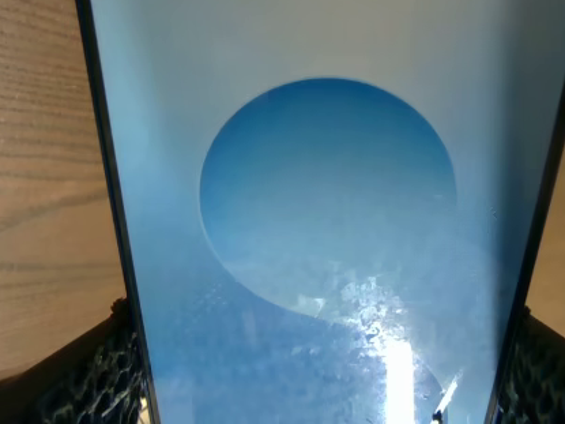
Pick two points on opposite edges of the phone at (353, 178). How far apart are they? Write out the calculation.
Actual size ≈ 7.9 cm
Edges: (108, 178), (553, 178)
Apparent size = 553 - 108 = 445 px
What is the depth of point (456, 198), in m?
0.08
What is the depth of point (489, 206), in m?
0.08
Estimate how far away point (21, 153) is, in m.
0.19
